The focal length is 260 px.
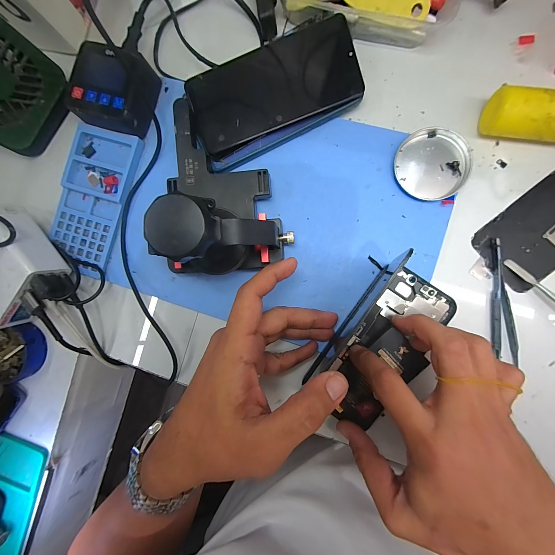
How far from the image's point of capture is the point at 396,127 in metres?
0.250

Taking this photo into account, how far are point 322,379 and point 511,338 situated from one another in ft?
0.632

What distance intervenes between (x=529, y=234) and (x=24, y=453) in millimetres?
566

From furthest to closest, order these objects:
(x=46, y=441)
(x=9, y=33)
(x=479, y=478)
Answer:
(x=46, y=441), (x=9, y=33), (x=479, y=478)

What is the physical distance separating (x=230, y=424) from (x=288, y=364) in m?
0.080

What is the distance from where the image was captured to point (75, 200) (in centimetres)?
27.1

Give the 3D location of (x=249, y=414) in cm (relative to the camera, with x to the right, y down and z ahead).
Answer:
(-1.7, 8.4, 15.7)

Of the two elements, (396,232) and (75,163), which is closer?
(396,232)

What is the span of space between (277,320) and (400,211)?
153 millimetres

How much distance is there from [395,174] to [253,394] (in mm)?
227

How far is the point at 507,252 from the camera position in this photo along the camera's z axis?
0.763 feet

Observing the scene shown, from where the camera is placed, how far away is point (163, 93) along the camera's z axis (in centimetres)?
26.9

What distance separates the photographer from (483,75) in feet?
0.799

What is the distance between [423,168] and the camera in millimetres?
238

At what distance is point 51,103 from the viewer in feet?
0.891

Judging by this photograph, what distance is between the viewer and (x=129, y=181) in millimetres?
264

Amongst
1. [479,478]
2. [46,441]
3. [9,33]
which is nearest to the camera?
[479,478]

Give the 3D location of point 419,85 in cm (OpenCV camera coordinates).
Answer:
(13.9, -18.9, 25.1)

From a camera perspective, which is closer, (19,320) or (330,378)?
(330,378)

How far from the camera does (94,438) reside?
0.341 meters

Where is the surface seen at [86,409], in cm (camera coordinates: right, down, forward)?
(-23.2, 16.0, 31.1)

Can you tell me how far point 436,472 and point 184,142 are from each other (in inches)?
12.35

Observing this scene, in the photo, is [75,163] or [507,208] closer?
[507,208]
